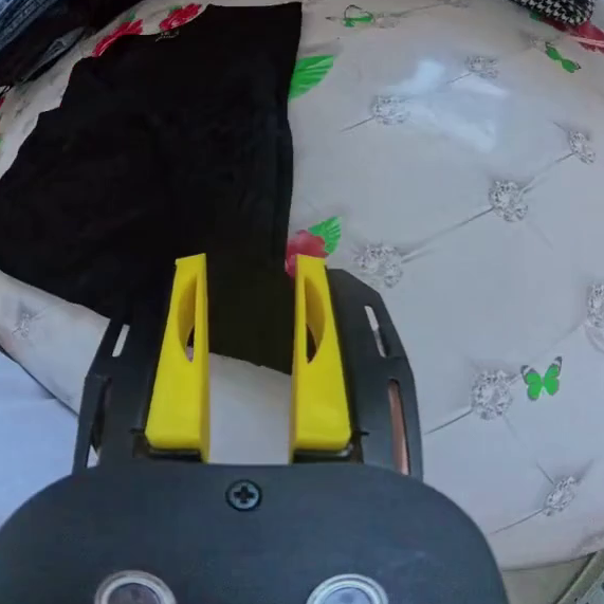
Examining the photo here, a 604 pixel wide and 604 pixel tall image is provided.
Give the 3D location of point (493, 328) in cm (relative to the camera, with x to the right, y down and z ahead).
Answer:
(15.7, 2.5, 22.1)

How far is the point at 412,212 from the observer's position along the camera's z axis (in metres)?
0.24

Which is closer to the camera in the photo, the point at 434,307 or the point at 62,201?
the point at 434,307

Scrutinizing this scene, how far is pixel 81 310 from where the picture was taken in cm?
29.8

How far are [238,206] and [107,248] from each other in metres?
0.17

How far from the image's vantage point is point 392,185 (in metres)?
0.25

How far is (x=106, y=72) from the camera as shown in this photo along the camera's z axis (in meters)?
0.36

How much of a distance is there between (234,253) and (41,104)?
0.73 meters

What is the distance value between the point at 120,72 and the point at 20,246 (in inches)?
14.08

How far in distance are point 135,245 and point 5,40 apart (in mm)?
769

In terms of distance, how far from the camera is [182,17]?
35.8cm

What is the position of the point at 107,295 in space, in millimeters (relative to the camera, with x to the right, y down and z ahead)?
(-217, -2, 286)

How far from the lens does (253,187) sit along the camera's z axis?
259 mm

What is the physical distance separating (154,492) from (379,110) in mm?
330

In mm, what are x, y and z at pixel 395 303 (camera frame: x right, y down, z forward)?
(75, 2, 239)

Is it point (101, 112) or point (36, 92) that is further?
point (36, 92)

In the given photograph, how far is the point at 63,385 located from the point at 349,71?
51.8 centimetres

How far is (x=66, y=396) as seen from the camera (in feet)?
0.95

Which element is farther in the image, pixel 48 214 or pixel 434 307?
pixel 48 214

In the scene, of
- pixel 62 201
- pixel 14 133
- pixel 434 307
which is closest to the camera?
pixel 434 307

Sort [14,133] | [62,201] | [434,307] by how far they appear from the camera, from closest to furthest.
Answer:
1. [434,307]
2. [62,201]
3. [14,133]

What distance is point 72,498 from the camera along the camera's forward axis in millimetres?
39

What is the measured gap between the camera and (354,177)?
0.845 ft
